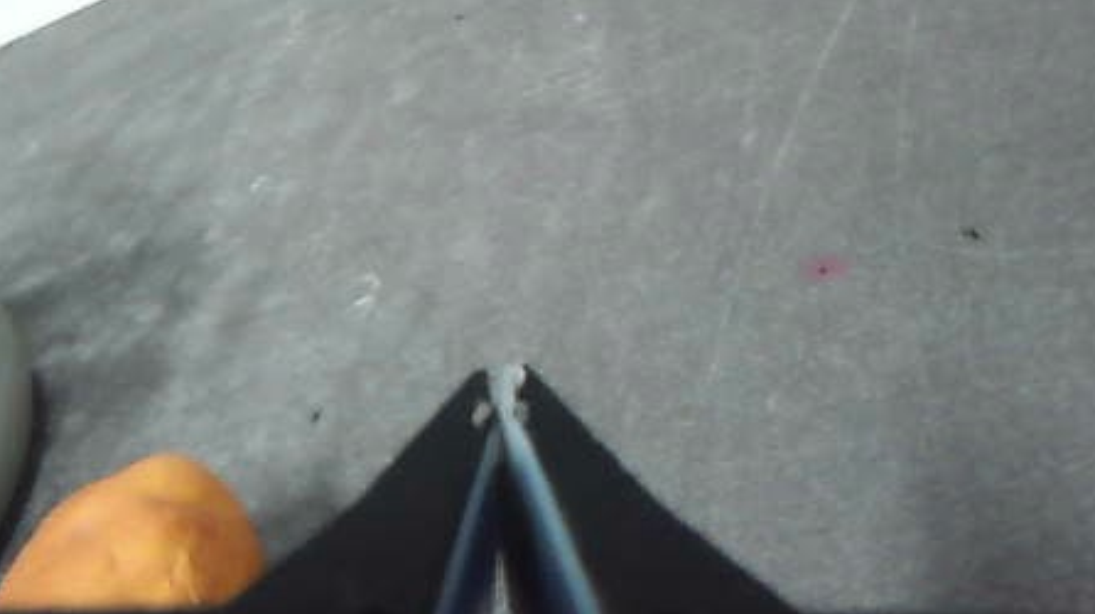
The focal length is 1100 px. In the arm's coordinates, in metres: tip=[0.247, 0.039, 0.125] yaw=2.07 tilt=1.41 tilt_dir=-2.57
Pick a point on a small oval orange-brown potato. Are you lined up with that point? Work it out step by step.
Small oval orange-brown potato: at (136, 544)
Where the gripper would land if lowered vertically: below the picture
Offset right in the picture ≈ -0.104 m
Offset up in the picture ≈ 0.053 m
Picture right, in the arm's axes = (cos(yaw), sin(yaw)) = (cos(2.07), sin(2.07)) = (-0.479, 0.878)
Picture up, in the arm's axes = (-sin(yaw), cos(yaw)) = (-0.878, -0.479)
Move = offset right × picture right + offset up × picture up = -0.104 × (-0.479, 0.878) + 0.053 × (-0.878, -0.479) = (0.003, -0.117) m
Target = tip + move = (0.247, 0.039) + (0.003, -0.117) = (0.250, -0.078) m
Length of the move = √(0.003² + (-0.117)²) = 0.117 m
Lined up (within 0.02 m)? 0.117 ≥ 0.02, so no
